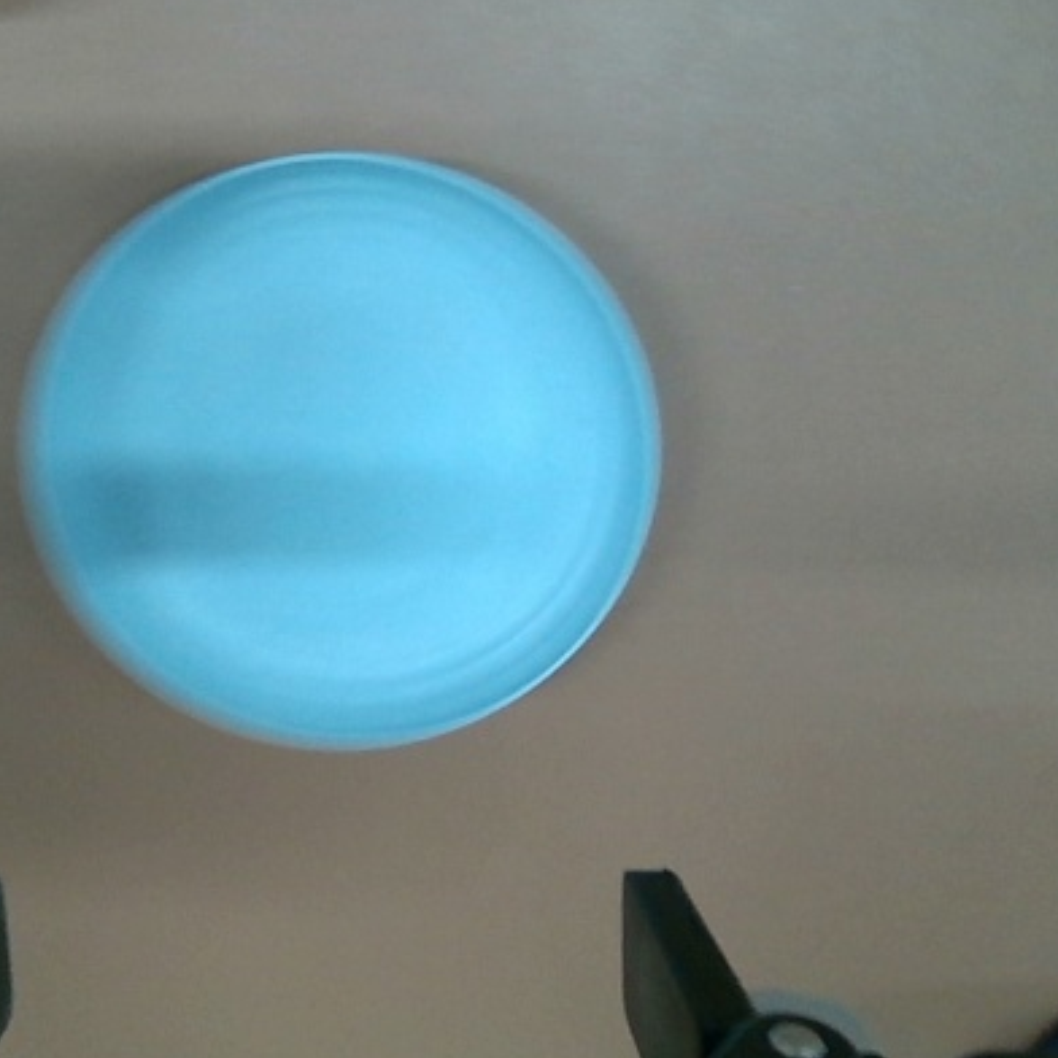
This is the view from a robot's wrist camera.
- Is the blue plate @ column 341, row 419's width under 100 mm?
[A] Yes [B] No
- B
